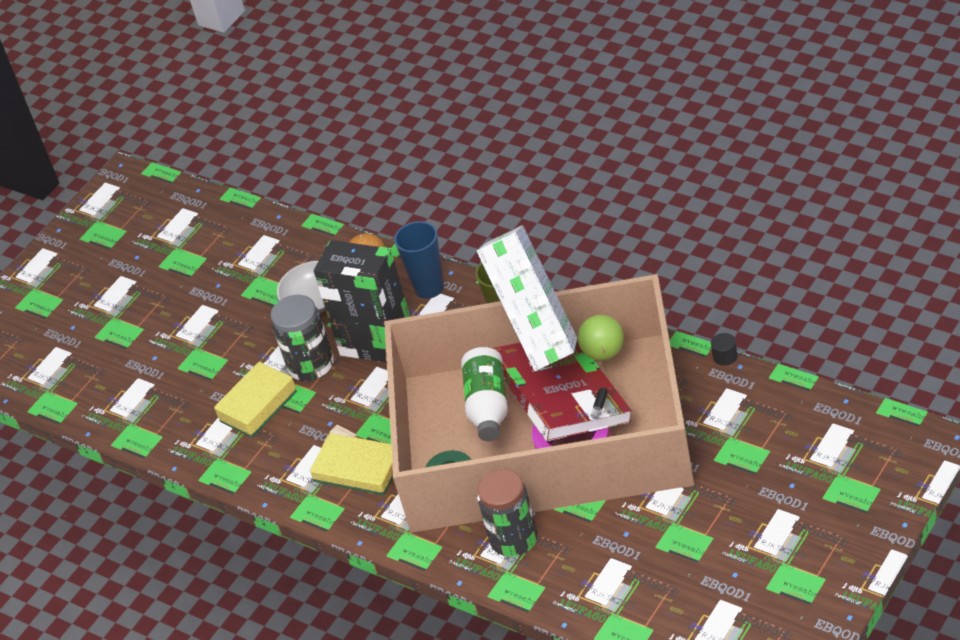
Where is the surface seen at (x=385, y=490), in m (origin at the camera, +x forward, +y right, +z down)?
(3.288, -0.134, 0.242)

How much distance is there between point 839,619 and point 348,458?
74.7 centimetres

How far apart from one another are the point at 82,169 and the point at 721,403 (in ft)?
7.210

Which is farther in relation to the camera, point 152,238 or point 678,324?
point 678,324

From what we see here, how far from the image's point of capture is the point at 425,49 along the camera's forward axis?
5157 mm

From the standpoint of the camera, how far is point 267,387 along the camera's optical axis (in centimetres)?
342.9

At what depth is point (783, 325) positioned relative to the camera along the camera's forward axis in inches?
172.93

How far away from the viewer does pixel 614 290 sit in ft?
10.942

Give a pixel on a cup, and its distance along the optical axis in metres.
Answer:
(421,258), 3.476 metres

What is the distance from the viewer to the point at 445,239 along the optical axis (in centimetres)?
471.9

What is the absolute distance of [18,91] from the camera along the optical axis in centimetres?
485.3

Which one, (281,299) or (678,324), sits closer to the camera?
(281,299)

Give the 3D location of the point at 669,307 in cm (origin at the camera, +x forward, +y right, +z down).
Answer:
(447.7, 36.6, -2.4)

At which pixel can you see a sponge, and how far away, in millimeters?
(354, 464), 3304 millimeters

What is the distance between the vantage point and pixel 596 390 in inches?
128.39

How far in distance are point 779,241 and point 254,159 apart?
3.868ft

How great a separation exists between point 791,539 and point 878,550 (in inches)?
4.60

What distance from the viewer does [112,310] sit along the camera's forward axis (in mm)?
3653

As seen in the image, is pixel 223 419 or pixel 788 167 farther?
pixel 788 167
